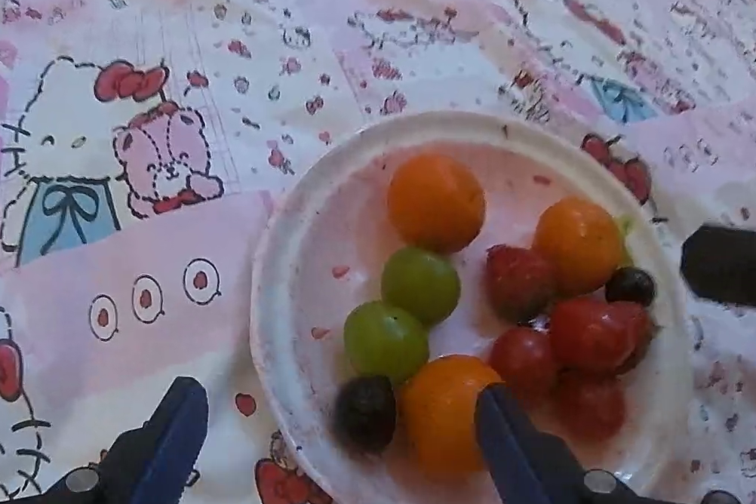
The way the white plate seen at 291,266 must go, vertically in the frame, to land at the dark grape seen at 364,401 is down.
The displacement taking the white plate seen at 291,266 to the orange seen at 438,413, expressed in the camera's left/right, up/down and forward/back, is 5.0 cm right, 4.7 cm down and 3.4 cm back.
